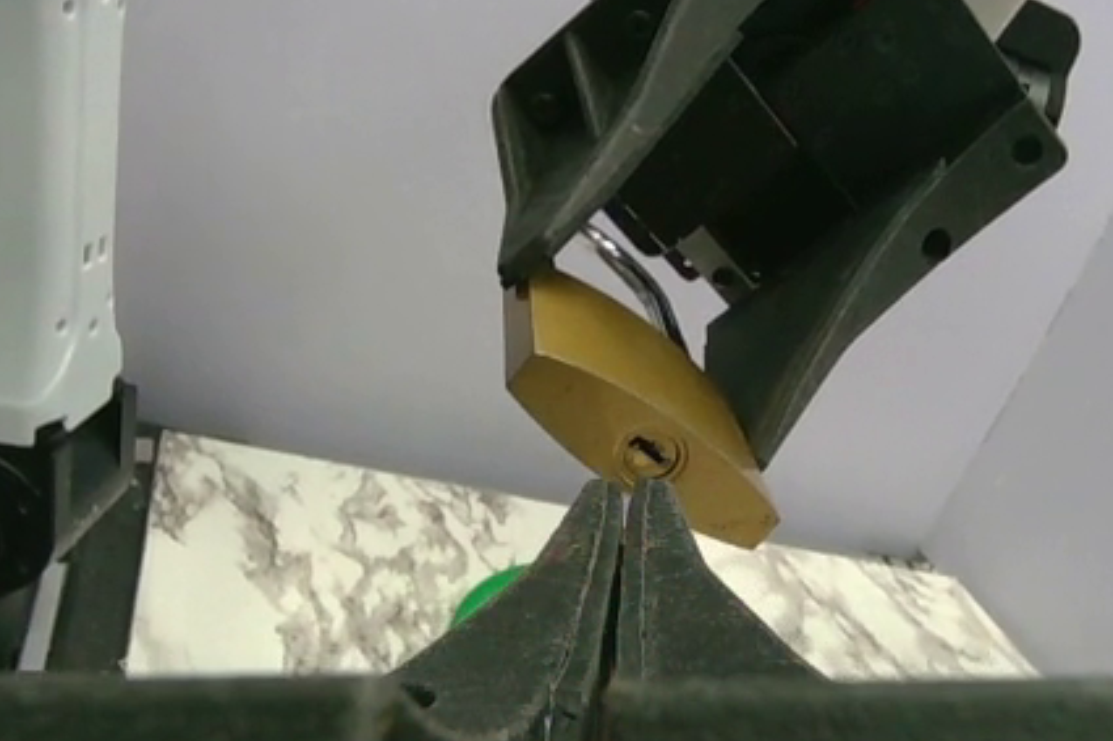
1. How long is it, the brass padlock at x=603, y=380 (inches)? Digits only.
2.5
